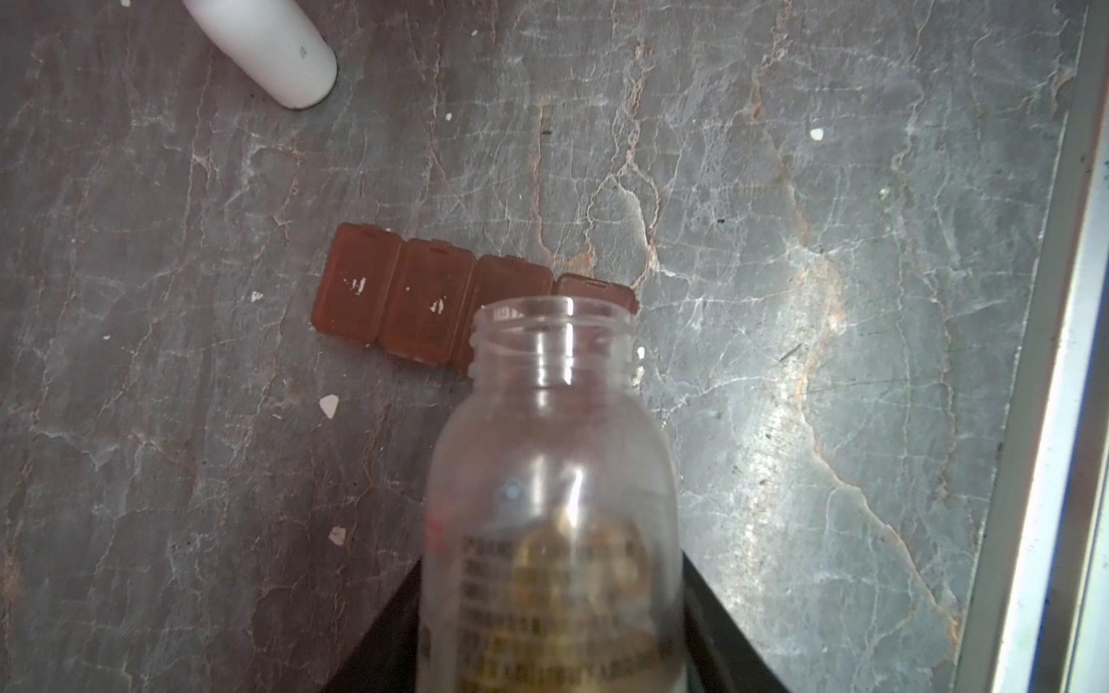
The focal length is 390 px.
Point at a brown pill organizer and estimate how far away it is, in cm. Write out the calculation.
Position in the image: (402, 294)
Edge pixels: (461, 370), (487, 255)
Size in the image = √((487 - 461)² + (370 - 255)²) = 118 px
True size ≈ 3.8 cm
Distance = focal length · true size / size in the image = 390 · 3.8 / 118 = 12.6 cm
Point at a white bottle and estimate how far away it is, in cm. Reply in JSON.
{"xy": [263, 32], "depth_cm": 14.9}
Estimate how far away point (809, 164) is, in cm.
14.6
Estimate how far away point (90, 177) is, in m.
0.197
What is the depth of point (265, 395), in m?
0.167
